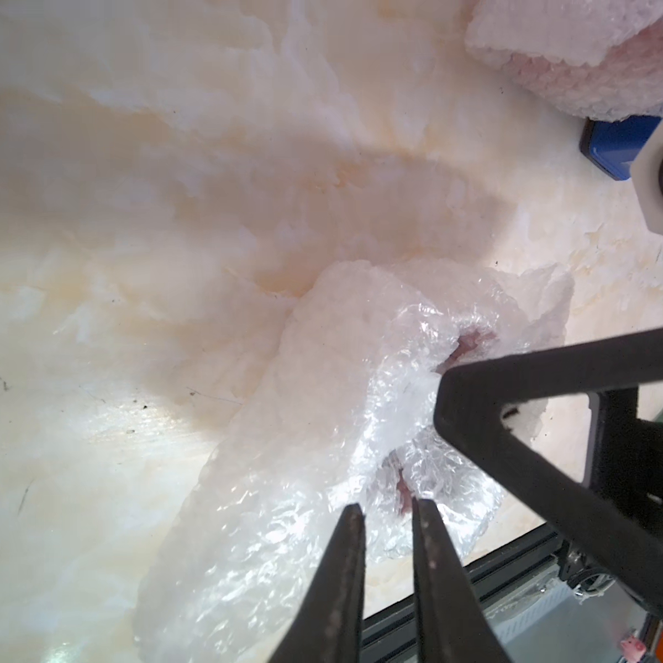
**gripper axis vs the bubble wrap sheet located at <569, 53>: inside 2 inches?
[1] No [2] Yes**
[1]

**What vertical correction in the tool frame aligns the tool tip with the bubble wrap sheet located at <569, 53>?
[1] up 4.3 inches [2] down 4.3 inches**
[1]

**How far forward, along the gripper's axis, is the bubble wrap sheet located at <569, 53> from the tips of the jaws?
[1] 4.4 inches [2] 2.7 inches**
[1]

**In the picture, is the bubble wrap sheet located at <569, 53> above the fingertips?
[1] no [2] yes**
[2]

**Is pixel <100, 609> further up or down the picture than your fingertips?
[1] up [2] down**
[2]

